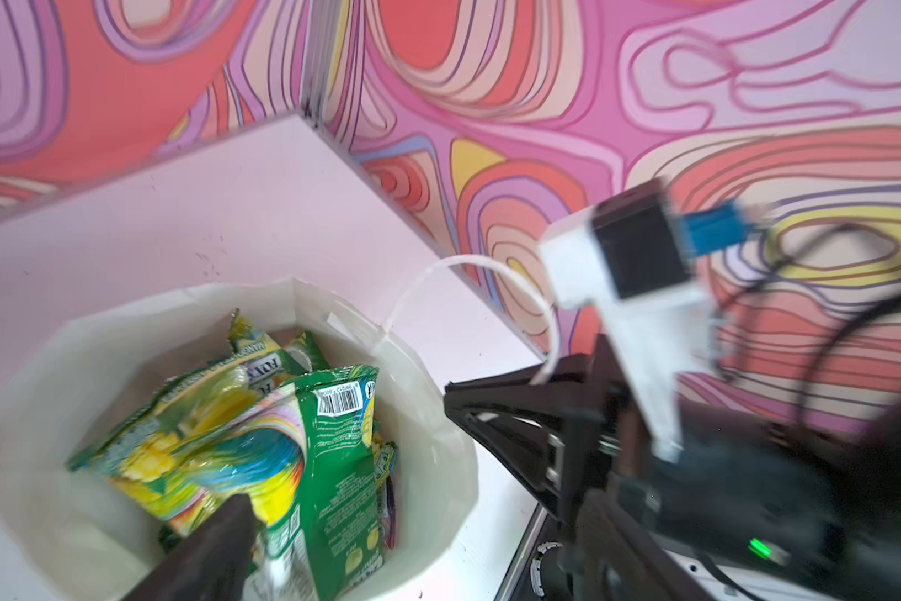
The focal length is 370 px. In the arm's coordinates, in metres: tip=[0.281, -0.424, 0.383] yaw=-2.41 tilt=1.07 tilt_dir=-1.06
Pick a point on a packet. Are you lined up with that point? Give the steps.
Packet: at (316, 553)
Going straight down, the gripper lands at: (309, 541)
Offset right in the image ≈ 0.006 m
Offset up in the image ≈ -0.005 m
Image right, in the arm's axes = (cos(yaw), sin(yaw)) = (cos(-2.41), sin(-2.41)) = (-0.744, -0.668)
Image up, in the arm's axes = (-sin(yaw), cos(yaw)) = (0.668, -0.744)
Move = offset right × image right + offset up × image up = 0.006 × (-0.744, -0.668) + (-0.005) × (0.668, -0.744) = (-0.008, 0.000) m
New position = tip + move = (0.281, -0.424) + (-0.008, 0.000) = (0.273, -0.424) m
Length of the move = √((-0.008)² + 0.000²) = 0.008 m
Lined up (within 0.02 m)? 0.008 < 0.02, so yes
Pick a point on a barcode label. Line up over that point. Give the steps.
Barcode label: at (339, 399)
Going straight down, the gripper lands at: (309, 541)
Offset right in the image ≈ 0.007 m
Offset up in the image ≈ 0.076 m
Image right, in the arm's axes = (cos(yaw), sin(yaw)) = (cos(-2.41), sin(-2.41)) = (-0.744, -0.668)
Image up, in the arm's axes = (-sin(yaw), cos(yaw)) = (0.668, -0.744)
Move = offset right × image right + offset up × image up = 0.007 × (-0.744, -0.668) + 0.076 × (0.668, -0.744) = (0.046, -0.061) m
New position = tip + move = (0.281, -0.424) + (0.046, -0.061) = (0.327, -0.485) m
Length of the move = √(0.046² + (-0.061)²) = 0.076 m
Lined up before moving (within 0.02 m)? 0.076 ≥ 0.02, so no
